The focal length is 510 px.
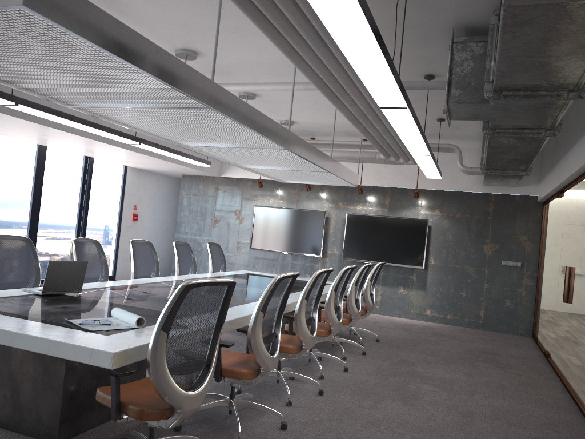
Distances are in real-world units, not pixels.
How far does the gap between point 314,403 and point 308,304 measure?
0.85m

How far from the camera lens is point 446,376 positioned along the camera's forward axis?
572 centimetres

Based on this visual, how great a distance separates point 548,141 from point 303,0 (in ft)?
22.3

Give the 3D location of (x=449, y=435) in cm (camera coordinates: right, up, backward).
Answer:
(122, -167, -393)

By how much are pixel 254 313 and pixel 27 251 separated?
261cm

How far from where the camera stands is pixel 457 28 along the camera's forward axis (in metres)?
4.42

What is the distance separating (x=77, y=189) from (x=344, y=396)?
7.53 metres

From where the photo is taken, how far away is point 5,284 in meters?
4.54

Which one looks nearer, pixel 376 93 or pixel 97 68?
pixel 97 68

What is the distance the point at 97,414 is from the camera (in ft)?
11.3

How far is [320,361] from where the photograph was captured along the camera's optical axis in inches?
230

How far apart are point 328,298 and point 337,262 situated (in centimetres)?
516

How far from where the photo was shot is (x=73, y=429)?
3.23 m

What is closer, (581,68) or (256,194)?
(581,68)

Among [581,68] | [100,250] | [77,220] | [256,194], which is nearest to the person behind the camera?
[581,68]

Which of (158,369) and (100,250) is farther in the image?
(100,250)

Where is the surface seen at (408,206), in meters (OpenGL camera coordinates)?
(2.28, 0.26, -9.94)

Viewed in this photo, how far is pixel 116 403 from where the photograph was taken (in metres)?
2.66

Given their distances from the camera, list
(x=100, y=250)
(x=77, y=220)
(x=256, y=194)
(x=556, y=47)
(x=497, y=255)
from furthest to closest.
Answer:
(x=256, y=194) → (x=77, y=220) → (x=497, y=255) → (x=100, y=250) → (x=556, y=47)

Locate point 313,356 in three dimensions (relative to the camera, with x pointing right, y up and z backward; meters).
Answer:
(0.22, -1.46, -5.40)

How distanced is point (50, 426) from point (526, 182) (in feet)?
28.3

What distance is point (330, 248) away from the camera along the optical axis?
10.4 meters

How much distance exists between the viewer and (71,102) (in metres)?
4.10
